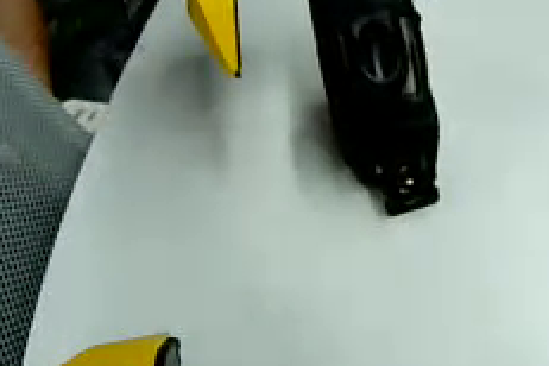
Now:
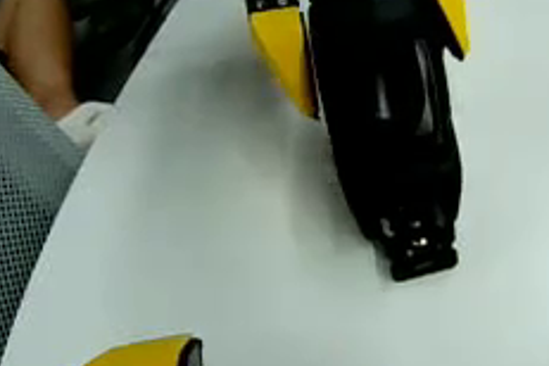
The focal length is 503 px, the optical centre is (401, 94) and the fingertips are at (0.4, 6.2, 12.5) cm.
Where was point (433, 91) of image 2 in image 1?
[415, 58]
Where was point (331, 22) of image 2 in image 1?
[329, 5]
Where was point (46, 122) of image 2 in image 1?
[56, 107]
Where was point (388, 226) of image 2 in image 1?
[380, 169]
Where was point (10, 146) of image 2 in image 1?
[24, 132]
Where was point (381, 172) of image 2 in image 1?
[375, 126]
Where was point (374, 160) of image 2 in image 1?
[368, 117]
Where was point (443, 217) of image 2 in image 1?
[426, 162]
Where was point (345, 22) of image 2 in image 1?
[342, 5]
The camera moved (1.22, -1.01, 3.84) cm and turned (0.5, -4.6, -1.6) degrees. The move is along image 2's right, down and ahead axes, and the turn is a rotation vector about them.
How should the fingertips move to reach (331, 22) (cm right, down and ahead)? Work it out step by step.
Match in image 1: (329, 5)
Lens distortion: small
Corrected for the turn = (329, 5) rotated by (-0.5, 4.6, 1.6) degrees = (372, 9)
Disparity in x = 372 - 331 = 41 px
Pixels from centre = 372 - 401 = -29 px
Depth = (focal length * move right - pixels from centre * move ahead) / disparity = (503 * 1.22 - (-29) * 3.84) / 41 = (613.66 - (-111.36)) / 41 = 725.02 / 41 = 17.7 cm
Right of the camera = (x - centre x) * depth / focal length = (331 - 401) * 17.7 / 503 = -2.5 cm
Down from the camera = (y - centre y) * depth / focal length = (22 - 94) * 17.7 / 503 = -2.5 cm
From the fingertips = (right, down, depth) - fingertips = (-2.5, -2.5, 17.7) - (0.4, 6.2, 12.5) = (-2.9, -8.7, 5.2) cm
Between the fingers? no
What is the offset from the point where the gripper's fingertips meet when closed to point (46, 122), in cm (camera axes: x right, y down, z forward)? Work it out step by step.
Match in image 1: (56, 107)
Lens distortion: large, but it mostly cancels out here
Corrected for the turn = (56, 107) rotated by (-0.5, 4.6, 1.6) degrees = (112, 102)
Disparity in x = 112 - 46 = 66 px
Pixels from centre = 112 - 401 = -289 px
Depth = (focal length * move right - pixels from centre * move ahead) / disparity = (503 * 1.22 - (-289) * 3.84) / 66 = (613.66 - (-1109.76)) / 66 = 1723.42 / 66 = 26.1 cm
Right of the camera ≈ -22.5 cm
Down from the camera ≈ 1.8 cm
From the fingertips = (right, down, depth) - fingertips = (-22.5, 1.8, 26.1) - (0.4, 6.2, 12.5) = (-22.9, -4.4, 13.6) cm
Between the fingers? no
